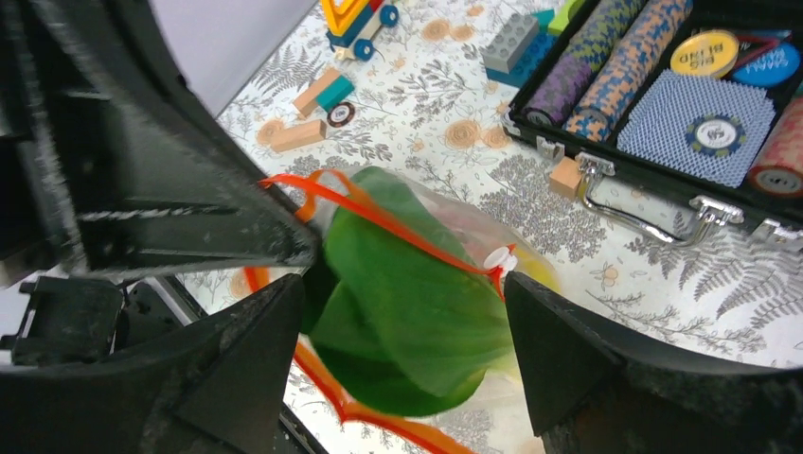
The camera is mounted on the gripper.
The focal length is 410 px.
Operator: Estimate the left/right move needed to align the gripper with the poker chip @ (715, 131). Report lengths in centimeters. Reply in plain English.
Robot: For the fingers to line up with the poker chip @ (715, 131), the hand should shift 25.3 centimetres to the right.
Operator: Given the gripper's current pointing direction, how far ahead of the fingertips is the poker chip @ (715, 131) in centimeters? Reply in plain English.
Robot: The poker chip @ (715, 131) lies ahead of the gripper tips, along the gripper axis, by 19.2 centimetres.
